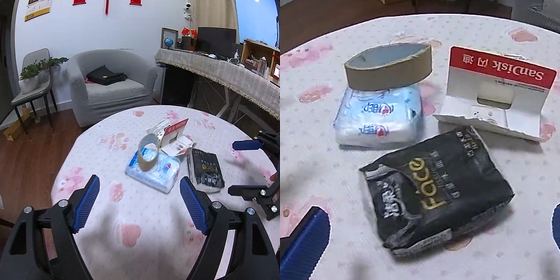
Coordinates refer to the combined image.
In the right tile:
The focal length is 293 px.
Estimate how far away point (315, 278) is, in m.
0.130
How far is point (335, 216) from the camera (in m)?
0.158
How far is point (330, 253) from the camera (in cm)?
14.1
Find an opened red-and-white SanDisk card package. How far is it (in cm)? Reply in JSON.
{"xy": [498, 93], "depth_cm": 21.3}
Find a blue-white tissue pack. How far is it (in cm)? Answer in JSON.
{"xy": [382, 114], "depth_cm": 19.1}
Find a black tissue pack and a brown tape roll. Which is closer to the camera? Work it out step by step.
Black tissue pack: pixel (436, 190), depth: about 14.7 cm
Brown tape roll: pixel (389, 67), depth: about 19.6 cm
Comparison: 14.7 < 19.6
Answer: black tissue pack
